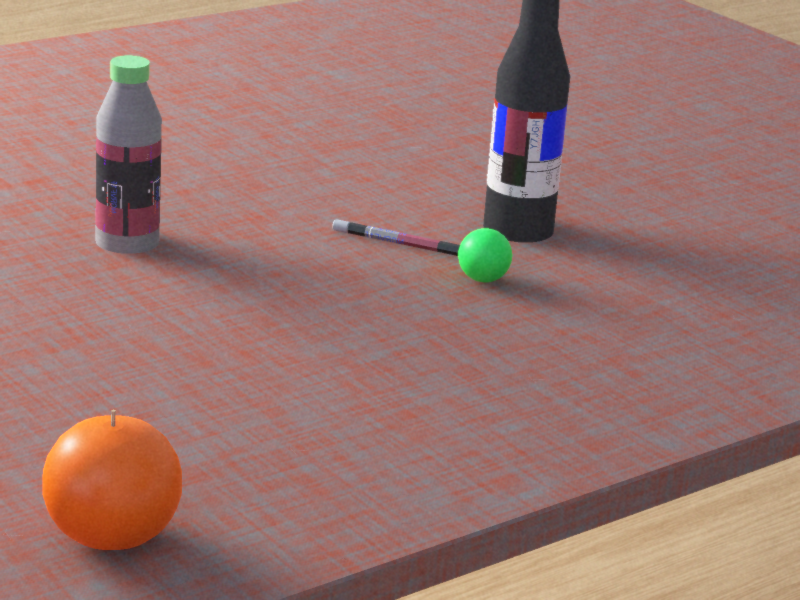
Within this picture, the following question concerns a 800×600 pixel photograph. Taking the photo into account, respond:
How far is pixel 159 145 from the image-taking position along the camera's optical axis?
1.644 metres

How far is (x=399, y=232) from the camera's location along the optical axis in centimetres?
171.7

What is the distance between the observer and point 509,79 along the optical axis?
5.537 ft

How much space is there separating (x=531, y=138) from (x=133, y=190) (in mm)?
326

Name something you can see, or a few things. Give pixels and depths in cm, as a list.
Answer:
- ball (485, 255): 163.2 cm

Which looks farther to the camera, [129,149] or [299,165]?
[299,165]

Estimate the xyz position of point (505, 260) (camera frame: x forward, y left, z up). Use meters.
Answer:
(1.640, -0.083, 0.031)

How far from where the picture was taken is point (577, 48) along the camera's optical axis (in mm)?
2232

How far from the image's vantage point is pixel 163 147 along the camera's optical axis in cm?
188.1

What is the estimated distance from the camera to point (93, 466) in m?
1.220

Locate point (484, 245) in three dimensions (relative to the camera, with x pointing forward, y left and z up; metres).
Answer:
(1.634, -0.066, 0.043)

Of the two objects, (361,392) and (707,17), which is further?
(707,17)

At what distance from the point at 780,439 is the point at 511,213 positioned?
1.168 feet

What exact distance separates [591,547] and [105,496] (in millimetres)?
1508

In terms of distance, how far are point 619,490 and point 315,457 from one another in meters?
0.203

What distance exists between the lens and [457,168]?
1.884m

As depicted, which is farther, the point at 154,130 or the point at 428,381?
the point at 154,130

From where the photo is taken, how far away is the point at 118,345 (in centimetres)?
151.3
